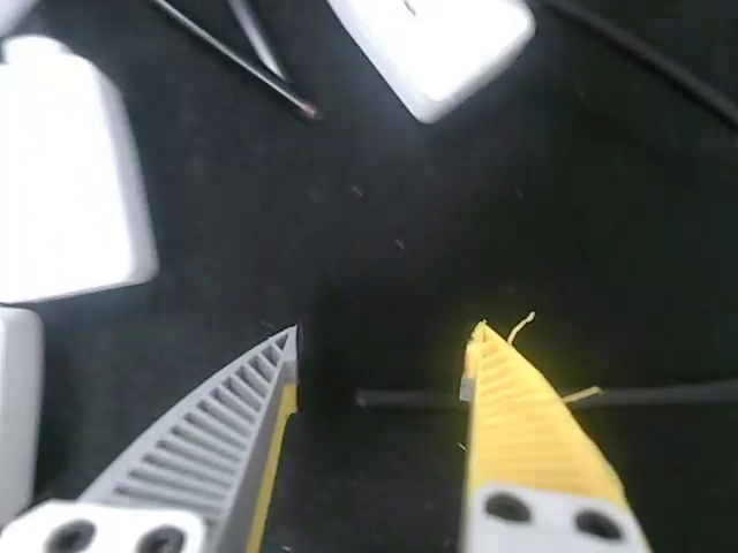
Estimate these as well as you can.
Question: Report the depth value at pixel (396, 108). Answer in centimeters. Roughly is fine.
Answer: Roughly 13 centimeters from the viewpoint.

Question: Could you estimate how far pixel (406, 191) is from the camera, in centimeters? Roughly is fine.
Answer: Roughly 13 centimeters.

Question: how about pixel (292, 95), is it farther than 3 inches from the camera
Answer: yep

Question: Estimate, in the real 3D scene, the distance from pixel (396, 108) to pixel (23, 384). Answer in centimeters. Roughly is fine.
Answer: Close to 11 centimeters.

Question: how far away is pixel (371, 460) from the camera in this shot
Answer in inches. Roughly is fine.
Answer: The depth is 5 inches.

